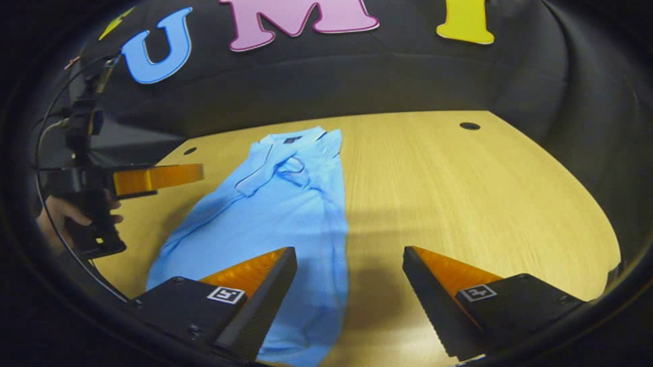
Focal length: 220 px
| pixel (384, 118) distance from lens (metres) | 0.62 |
| farther from camera (pixel (320, 117) vs pixel (402, 276)) | pixel (320, 117) |
| pixel (237, 238) camera depth (metres) | 0.32 |
| nearer the camera, pixel (438, 261) or pixel (254, 120) | pixel (438, 261) |
| camera range to pixel (348, 99) (metres) | 0.62 |
| pixel (384, 118) / pixel (237, 238) distance (metres) | 0.56 |
